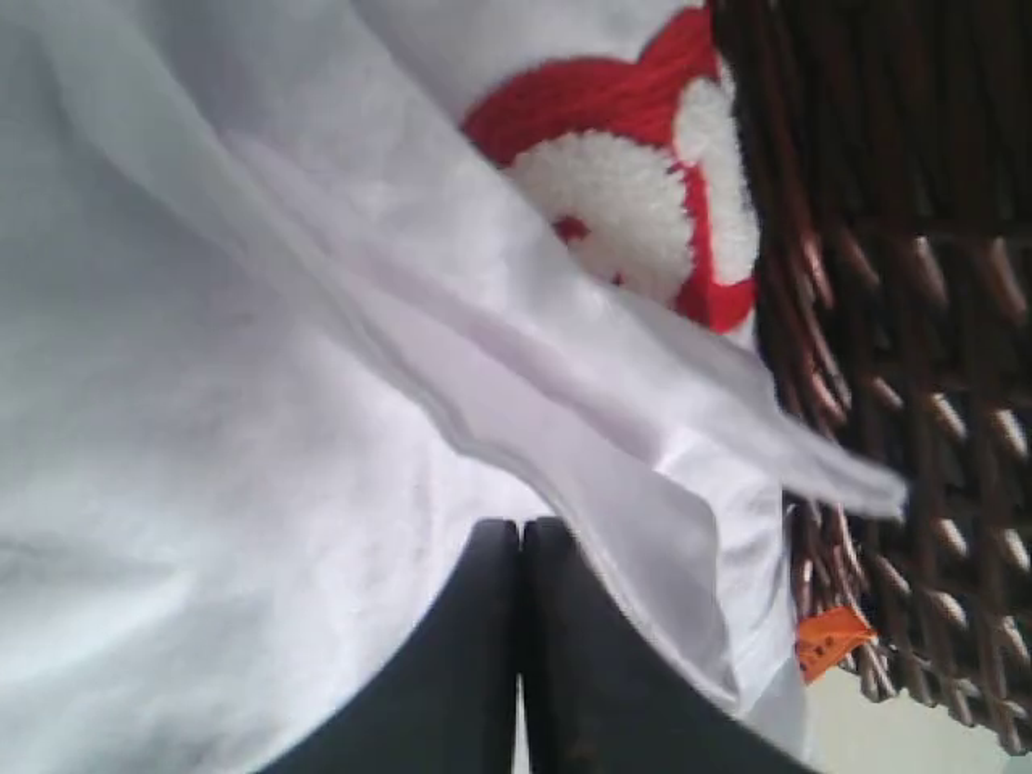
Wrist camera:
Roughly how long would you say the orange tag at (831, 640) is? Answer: 2.4cm.
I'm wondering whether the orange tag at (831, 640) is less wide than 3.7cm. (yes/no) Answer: Yes.
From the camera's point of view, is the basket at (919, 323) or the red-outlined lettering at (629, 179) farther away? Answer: The basket.
